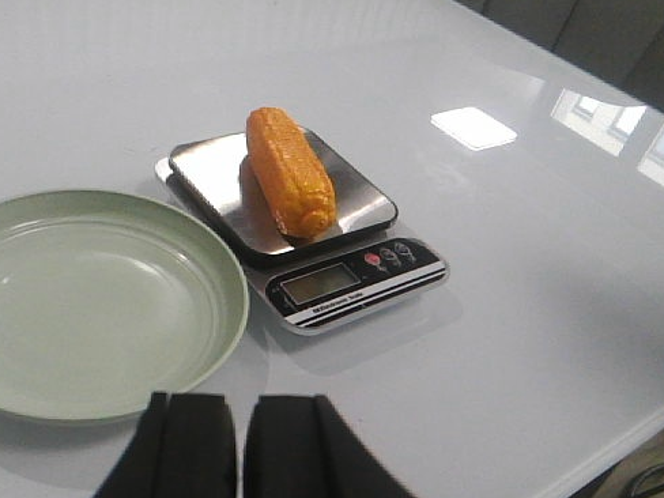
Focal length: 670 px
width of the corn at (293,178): 4.3 cm
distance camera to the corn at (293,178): 43.8 cm
